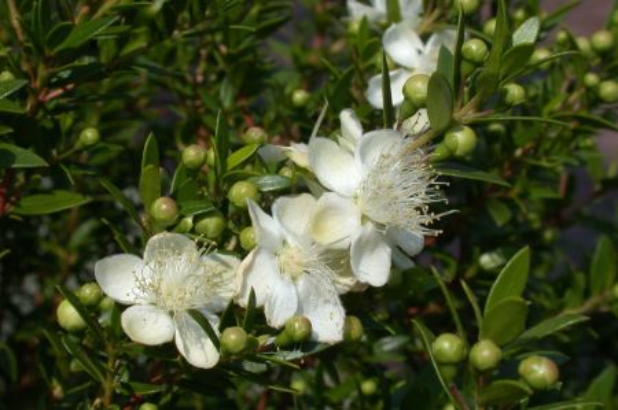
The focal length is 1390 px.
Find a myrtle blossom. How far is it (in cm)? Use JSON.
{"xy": [293, 270], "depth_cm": 19.0}
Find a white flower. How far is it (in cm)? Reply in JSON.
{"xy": [372, 200], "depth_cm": 19.1}
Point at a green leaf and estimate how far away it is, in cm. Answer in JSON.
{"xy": [50, 203], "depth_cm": 20.8}
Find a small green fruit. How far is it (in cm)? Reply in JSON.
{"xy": [539, 372], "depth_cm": 18.0}
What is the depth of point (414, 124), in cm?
19.5
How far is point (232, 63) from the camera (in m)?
0.25
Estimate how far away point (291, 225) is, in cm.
18.7
